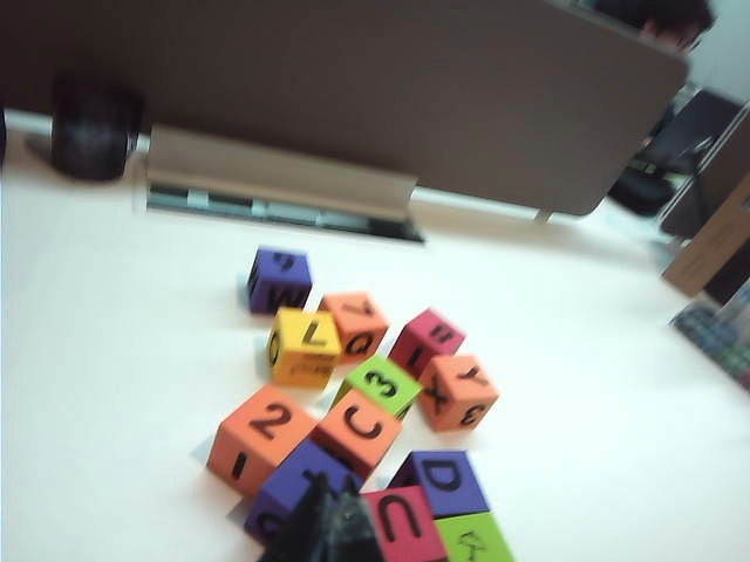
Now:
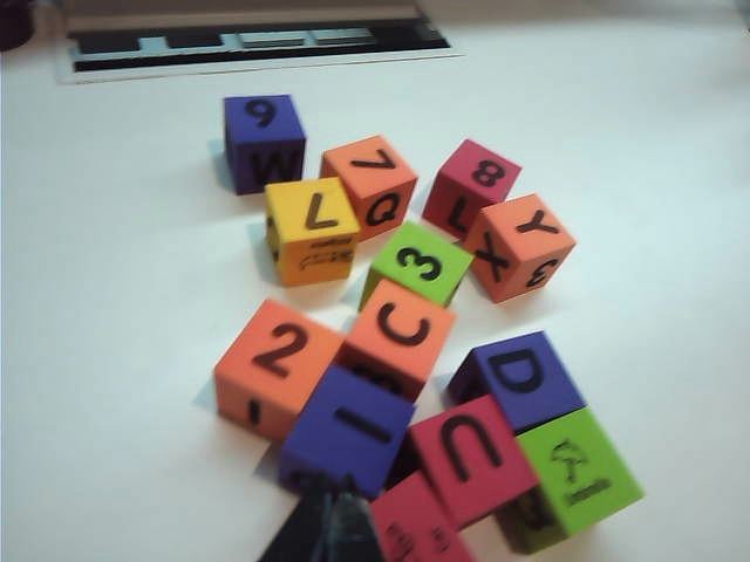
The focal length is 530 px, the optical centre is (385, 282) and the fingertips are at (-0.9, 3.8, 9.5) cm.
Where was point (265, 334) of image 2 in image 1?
[261, 407]
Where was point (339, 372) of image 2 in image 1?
[311, 445]
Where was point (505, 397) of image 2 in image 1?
[431, 490]
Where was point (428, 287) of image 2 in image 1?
[385, 401]
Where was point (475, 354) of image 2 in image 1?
[412, 456]
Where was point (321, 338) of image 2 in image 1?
[301, 419]
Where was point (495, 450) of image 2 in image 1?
[417, 525]
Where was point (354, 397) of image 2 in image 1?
[320, 464]
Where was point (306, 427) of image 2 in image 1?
[280, 477]
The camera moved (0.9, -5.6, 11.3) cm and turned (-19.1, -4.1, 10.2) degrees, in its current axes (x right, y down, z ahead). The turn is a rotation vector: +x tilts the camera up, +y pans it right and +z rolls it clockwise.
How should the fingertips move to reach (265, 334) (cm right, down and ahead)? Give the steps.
In image 1: (261, 407)
Lens distortion: small
Without the rotation = (261, 407) rotated by (19.1, 4.1, -10.2) degrees = (311, 244)
Disparity in y = 244 − 334 = -90 px
Pixels from centre = 244 − 282 = -38 px
Depth = (focal length × move down − pixels from centre × move ahead) ÷ disparity = (530 × (-5.6) − (-38) × 11.3) ÷ (-90) = (-2968 − (-429.4)) ÷ (-90) = -2538.6 ÷ (-90) = 28.2 cm
Right of the camera = (x − centre x) × depth ÷ focal length = (265 − 385) × 28.2 ÷ 530 = -6.4 cm
Down from the camera = (y − centre y) × depth ÷ focal length = (334 − 282) × 28.2 ÷ 530 = 2.8 cm
From the fingertips = (right, down, depth) − fingertips = (-6.4, 2.8, 28.2) − (-0.9, 3.8, 9.5) = (-5.5, -1.0, 18.7) cm
Between the fingers? no
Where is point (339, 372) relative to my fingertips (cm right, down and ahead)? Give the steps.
In image 1: (311, 445)
Lens distortion: small
Without the rotation = (311, 445) rotated by (19.1, 4.1, -10.2) degrees = (365, 270)
Disparity in y = 270 − 372 = -102 px
Pixels from centre = 270 − 282 = -12 px
Depth = (focal length × move down − pixels from centre × move ahead) ÷ disparity = (530 × (-5.6) − (-12) × 11.3) ÷ (-102) = (-2968 − (-135.6)) ÷ (-102) = -2832.4 ÷ (-102) = 27.8 cm
Right of the camera = (x − centre x) × depth ÷ focal length = (339 − 385) × 27.8 ÷ 530 = -2.4 cm
Down from the camera = (y − centre y) × depth ÷ focal length = (372 − 282) × 27.8 ÷ 530 = 4.7 cm
From the fingertips = (right, down, depth) − fingertips = (-2.4, 4.7, 27.8) − (-0.9, 3.8, 9.5) = (-1.5, 0.9, 18.3) cm
Between the fingers? no
